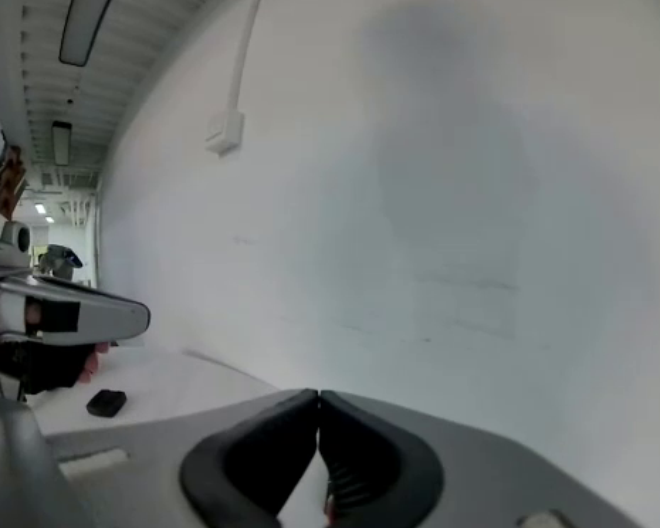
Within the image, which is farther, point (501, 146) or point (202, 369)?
point (202, 369)

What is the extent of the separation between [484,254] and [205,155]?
0.669 m

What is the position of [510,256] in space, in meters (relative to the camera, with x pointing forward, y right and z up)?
(0.216, 0.215, 0.013)

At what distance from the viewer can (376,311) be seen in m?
0.299

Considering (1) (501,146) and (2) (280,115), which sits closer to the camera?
(1) (501,146)

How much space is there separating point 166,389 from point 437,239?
58.1cm

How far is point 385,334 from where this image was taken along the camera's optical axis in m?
0.291

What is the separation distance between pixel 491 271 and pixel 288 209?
324mm

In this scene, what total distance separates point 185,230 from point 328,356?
559mm

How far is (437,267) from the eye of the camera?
0.850ft

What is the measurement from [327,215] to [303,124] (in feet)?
0.604

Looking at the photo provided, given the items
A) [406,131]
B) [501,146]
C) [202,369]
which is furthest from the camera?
[202,369]

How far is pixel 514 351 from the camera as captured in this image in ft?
0.679

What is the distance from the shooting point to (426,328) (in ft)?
0.866

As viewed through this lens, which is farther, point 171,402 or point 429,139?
point 171,402

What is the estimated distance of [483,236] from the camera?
23.2 centimetres

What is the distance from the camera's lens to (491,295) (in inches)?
8.89

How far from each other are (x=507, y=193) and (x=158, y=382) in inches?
28.18

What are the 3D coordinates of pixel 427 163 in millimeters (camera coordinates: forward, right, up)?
(262, 129, 134)

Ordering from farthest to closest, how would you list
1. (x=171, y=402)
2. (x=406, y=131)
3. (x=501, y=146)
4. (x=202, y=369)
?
1. (x=202, y=369)
2. (x=171, y=402)
3. (x=406, y=131)
4. (x=501, y=146)

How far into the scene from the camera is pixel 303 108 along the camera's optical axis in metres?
0.356

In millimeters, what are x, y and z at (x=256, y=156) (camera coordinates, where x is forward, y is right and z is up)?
(415, -152, 227)

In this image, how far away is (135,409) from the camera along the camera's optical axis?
262mm
